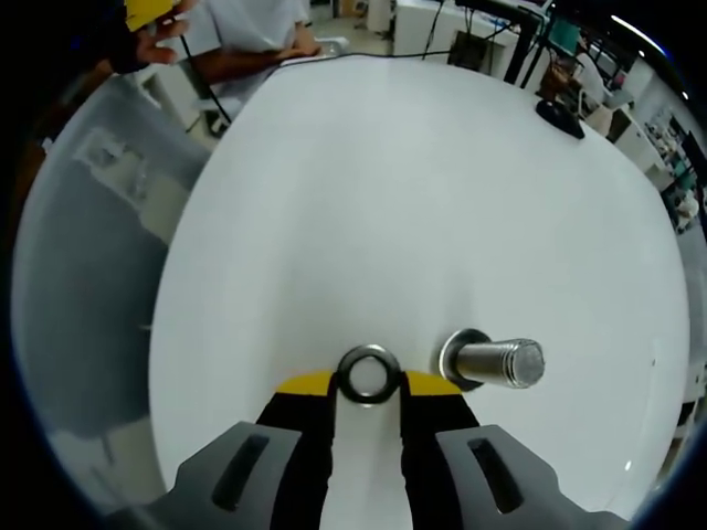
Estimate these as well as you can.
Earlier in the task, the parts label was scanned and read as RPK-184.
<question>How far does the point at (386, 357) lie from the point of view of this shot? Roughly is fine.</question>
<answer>~123 millimetres</answer>
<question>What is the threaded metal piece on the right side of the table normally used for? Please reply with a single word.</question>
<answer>Fastening</answer>
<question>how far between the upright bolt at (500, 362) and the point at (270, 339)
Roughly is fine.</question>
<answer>~120 millimetres</answer>
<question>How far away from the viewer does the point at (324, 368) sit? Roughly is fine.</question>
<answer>~123 millimetres</answer>
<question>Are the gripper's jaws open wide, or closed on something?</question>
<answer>Closed on something</answer>
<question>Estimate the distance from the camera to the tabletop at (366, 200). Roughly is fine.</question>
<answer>~159 millimetres</answer>
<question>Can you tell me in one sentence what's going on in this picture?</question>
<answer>A gripper with yellow-tipped fingers holds a metal ring over a white table, next to a threaded metal bolt, with people and desks in the background.</answer>
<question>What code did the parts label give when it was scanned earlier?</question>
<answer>RPK-184</answer>
